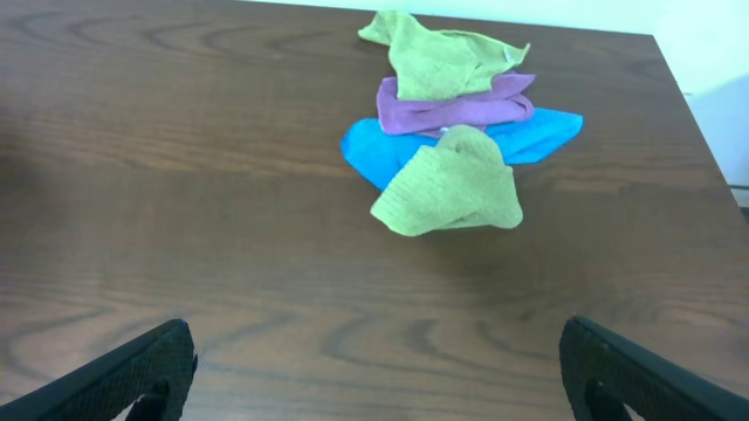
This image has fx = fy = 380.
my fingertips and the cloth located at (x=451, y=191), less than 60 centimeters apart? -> yes
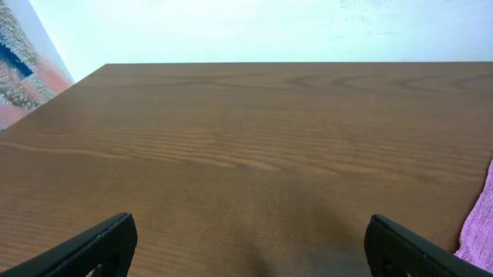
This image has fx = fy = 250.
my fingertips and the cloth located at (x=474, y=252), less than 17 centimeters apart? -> no
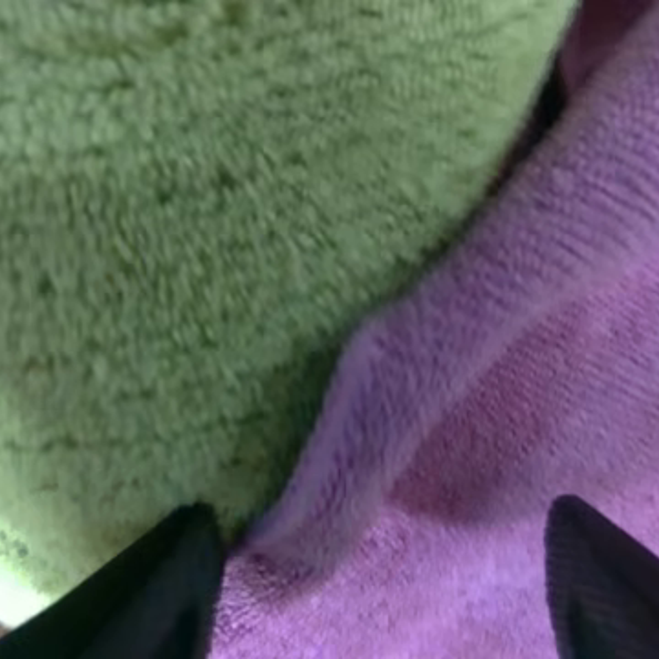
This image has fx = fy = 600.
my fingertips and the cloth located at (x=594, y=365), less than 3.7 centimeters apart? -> no
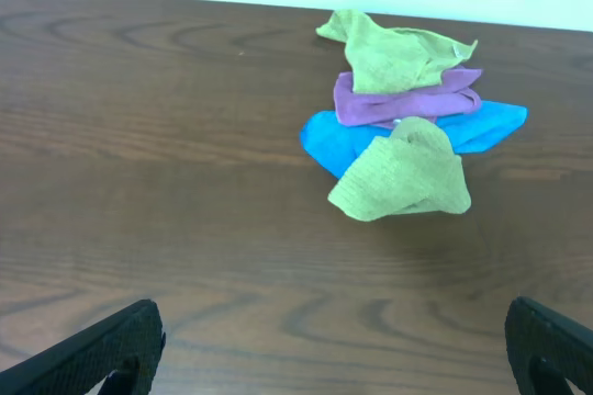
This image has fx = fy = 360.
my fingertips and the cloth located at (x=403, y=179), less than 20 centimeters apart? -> no
